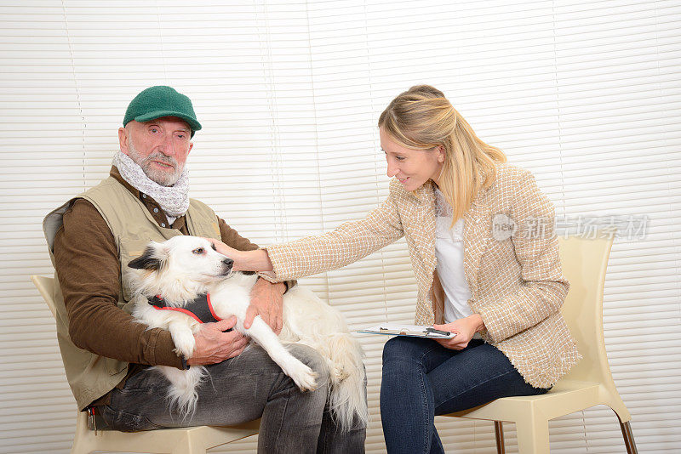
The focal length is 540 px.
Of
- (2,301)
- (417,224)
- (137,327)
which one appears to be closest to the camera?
(137,327)

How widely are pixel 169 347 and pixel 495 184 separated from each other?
3.65 feet

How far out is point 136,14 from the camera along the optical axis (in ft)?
8.22

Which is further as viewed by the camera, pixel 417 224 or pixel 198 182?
pixel 198 182

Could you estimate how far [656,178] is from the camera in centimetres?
249

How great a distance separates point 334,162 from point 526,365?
1.36 metres

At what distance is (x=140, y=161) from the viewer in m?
1.91

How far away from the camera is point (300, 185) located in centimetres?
261

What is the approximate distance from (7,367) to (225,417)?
57.5 inches

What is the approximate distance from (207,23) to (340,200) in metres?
1.05

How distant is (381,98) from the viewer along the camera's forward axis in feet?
8.44

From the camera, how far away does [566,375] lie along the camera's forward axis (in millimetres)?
1875

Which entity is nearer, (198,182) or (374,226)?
(374,226)

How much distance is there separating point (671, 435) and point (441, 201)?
171cm

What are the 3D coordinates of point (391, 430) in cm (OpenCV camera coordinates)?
(14, 57, 151)

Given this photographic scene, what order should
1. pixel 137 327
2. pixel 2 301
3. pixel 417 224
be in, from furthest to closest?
pixel 2 301 > pixel 417 224 > pixel 137 327

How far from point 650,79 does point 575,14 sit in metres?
0.46

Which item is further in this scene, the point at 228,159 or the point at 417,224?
the point at 228,159

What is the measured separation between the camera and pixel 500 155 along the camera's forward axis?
1.82 metres

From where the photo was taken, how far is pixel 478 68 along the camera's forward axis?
8.36 feet

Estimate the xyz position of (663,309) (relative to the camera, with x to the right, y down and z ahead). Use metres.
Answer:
(1.50, 0.39, 2.50)

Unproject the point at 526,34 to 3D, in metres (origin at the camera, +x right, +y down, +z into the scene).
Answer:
(0.88, -0.91, 2.53)

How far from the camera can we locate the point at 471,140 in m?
1.76
